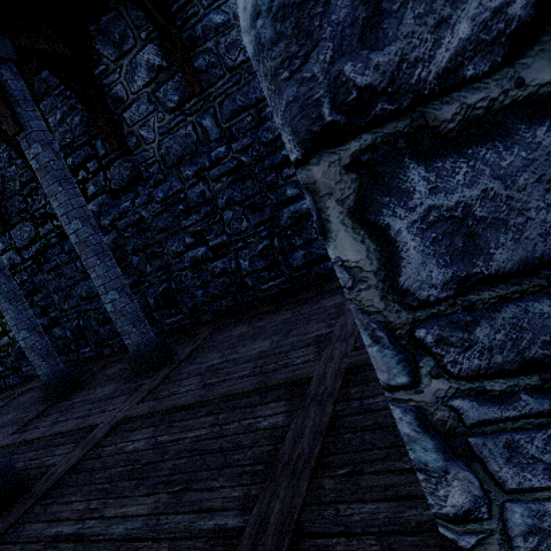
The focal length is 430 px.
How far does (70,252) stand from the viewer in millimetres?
9546

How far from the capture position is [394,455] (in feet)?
8.52

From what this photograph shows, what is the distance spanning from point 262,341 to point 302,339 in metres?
0.81

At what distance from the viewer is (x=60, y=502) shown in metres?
3.62

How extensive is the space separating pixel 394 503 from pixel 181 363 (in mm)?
4779

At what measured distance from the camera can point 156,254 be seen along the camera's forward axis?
8.70 meters

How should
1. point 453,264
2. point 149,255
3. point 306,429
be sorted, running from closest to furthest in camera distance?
point 453,264 < point 306,429 < point 149,255

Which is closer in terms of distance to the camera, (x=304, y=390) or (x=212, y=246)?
(x=304, y=390)

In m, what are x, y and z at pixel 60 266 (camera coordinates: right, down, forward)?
(-5.14, -0.21, 9.80)

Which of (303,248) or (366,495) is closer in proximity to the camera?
(366,495)

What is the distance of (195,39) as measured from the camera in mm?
7702

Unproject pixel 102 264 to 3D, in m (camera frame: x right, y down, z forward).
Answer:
(-2.77, -0.15, 6.62)

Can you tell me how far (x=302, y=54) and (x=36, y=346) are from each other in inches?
320

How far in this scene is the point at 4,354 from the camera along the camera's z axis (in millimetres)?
11791

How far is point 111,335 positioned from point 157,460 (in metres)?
6.41

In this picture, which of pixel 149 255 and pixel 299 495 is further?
pixel 149 255

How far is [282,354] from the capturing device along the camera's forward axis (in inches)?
200

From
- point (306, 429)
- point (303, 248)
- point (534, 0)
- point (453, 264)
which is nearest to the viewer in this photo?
point (534, 0)

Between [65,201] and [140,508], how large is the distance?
16.4 ft

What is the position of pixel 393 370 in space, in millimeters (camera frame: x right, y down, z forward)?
(383, 323, 1449)

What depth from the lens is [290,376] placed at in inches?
169

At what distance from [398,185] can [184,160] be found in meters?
7.63

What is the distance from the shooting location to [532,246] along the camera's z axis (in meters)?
1.22
